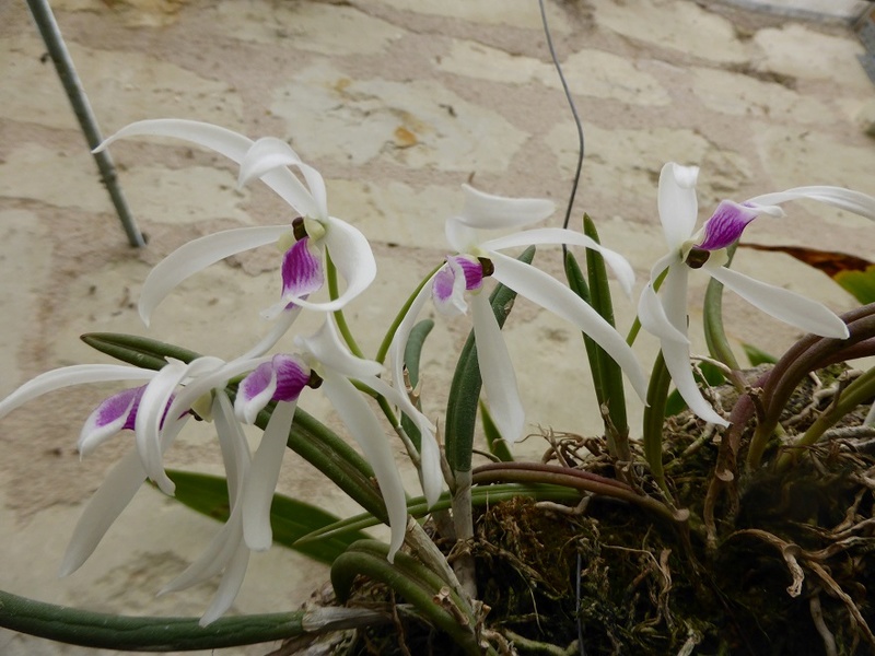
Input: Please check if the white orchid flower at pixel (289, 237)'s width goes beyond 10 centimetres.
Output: no
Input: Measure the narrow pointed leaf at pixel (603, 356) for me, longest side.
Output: 5.1 centimetres
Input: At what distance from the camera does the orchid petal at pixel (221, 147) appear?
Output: 16.7 centimetres
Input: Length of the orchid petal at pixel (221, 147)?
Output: 3.2 centimetres
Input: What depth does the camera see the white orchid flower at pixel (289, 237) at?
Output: 16.9 centimetres
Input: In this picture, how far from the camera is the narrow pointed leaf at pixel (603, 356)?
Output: 21.7 centimetres
